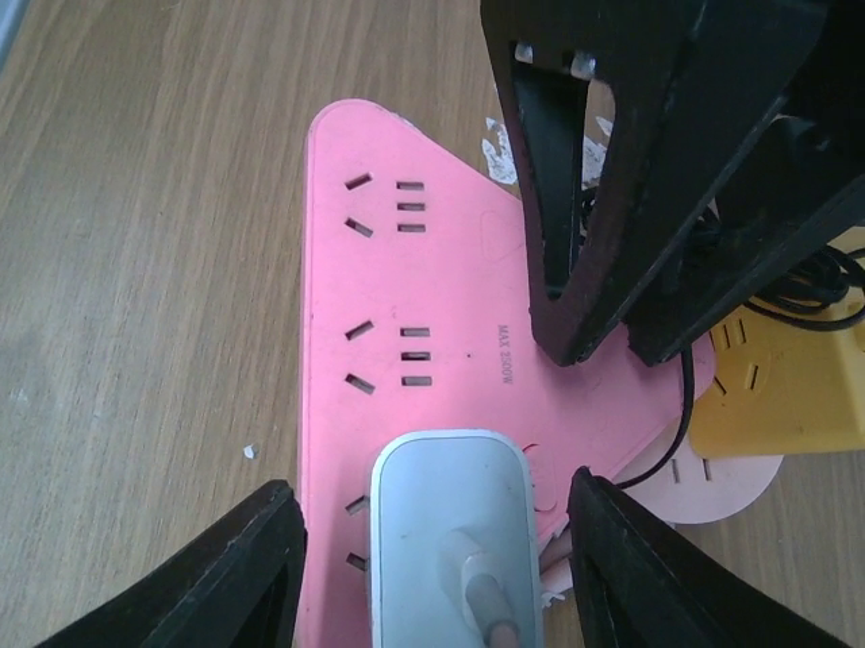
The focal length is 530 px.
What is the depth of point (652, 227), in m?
0.087
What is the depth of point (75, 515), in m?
0.153
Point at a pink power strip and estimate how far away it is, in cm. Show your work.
Location: (419, 343)
Edges: (302, 373), (679, 376)
Apparent span = √((679 - 302)² + (376 - 373)²) = 377 px
True span ≈ 10.1 cm
Depth = focal length × true span / apparent span = 530 × 10.1 / 377 = 14.2 cm
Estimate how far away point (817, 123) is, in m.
0.095
